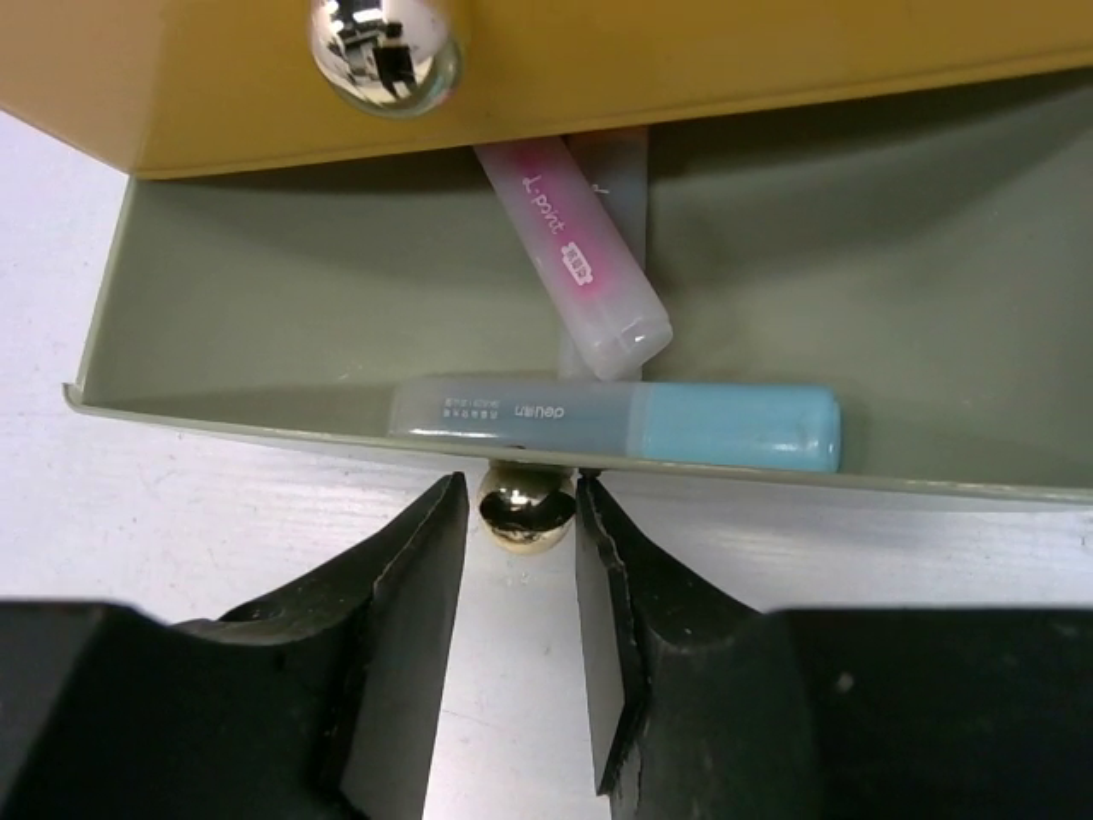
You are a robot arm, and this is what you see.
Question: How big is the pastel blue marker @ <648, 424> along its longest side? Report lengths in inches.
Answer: 4.6 inches

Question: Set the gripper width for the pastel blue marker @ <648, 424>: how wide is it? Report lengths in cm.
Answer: 1.8 centimetres

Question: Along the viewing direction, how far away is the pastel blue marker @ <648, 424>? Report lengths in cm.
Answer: 15.8 centimetres

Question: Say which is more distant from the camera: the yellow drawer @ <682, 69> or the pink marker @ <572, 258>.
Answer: the pink marker

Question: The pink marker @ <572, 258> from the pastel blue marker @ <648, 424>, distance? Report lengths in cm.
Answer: 4.6 centimetres

